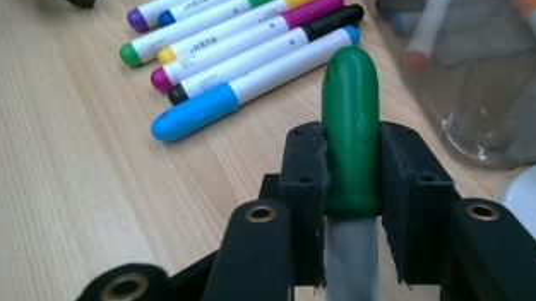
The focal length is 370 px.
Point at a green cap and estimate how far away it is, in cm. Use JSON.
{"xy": [351, 117], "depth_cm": 10.3}
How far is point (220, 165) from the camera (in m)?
0.195
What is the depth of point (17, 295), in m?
0.159
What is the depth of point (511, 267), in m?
0.055
